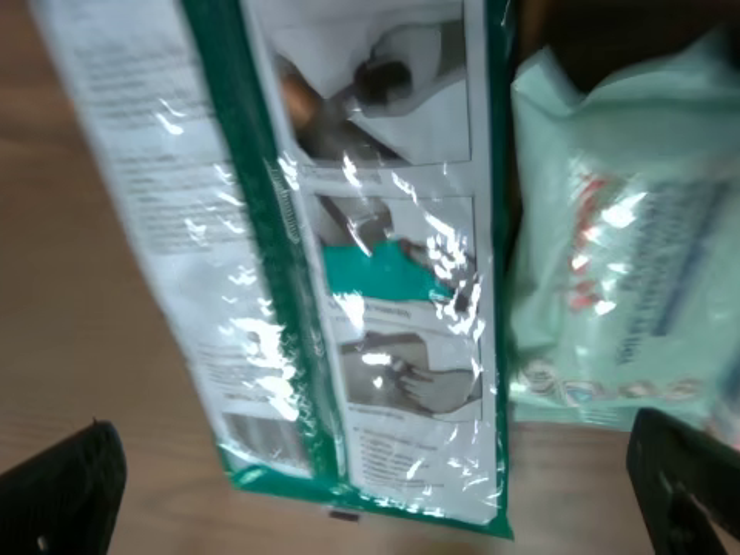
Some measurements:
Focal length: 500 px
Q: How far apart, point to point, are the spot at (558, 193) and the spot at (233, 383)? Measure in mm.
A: 152
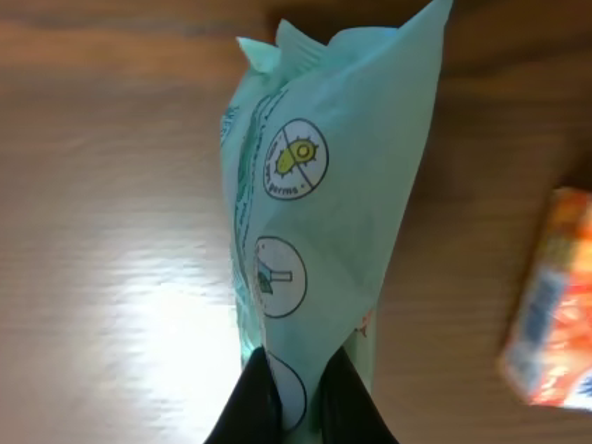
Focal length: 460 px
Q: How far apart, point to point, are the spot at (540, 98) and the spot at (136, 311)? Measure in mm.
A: 164
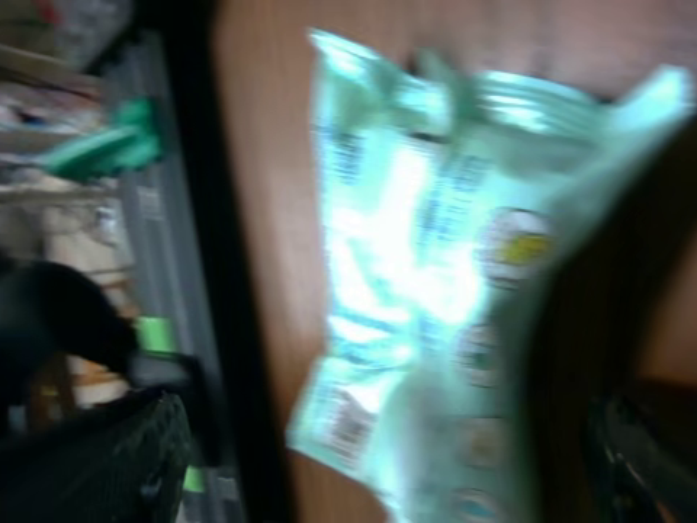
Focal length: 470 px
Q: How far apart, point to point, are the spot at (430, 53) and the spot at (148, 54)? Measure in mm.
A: 116
